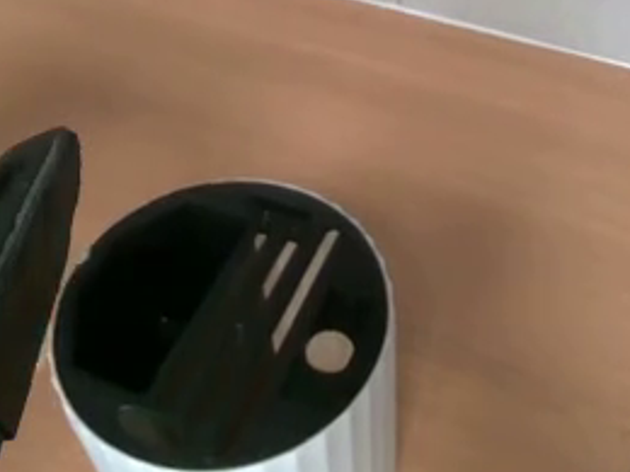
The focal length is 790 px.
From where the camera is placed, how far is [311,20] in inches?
30.18

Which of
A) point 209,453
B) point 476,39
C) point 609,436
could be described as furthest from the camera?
point 476,39

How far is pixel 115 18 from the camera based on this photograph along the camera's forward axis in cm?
81.8

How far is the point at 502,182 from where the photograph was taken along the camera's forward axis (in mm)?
641

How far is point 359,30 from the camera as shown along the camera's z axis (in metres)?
0.750

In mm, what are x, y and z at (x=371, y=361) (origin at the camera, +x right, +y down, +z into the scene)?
(23, 51, 326)

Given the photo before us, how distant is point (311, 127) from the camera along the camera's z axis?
705mm

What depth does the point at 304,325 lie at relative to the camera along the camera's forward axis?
33.9cm

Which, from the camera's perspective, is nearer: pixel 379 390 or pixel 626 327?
pixel 379 390

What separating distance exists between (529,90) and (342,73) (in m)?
0.172

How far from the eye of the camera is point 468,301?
573 millimetres

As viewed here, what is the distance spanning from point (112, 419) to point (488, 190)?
40.6cm

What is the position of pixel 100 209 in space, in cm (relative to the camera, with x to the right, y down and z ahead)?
(-17.9, -2.3, 66.1)

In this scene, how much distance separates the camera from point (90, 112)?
751mm

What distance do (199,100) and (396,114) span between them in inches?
7.46

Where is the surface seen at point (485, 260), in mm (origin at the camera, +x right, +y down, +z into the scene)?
(129, 18, 595)

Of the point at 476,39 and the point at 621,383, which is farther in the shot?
the point at 476,39

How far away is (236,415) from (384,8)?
544 mm

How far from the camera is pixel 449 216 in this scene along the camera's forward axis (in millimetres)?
627

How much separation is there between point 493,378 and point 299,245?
0.235m

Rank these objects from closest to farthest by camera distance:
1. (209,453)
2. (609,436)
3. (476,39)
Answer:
(209,453)
(609,436)
(476,39)

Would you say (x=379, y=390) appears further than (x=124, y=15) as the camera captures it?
No

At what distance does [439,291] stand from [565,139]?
0.612ft
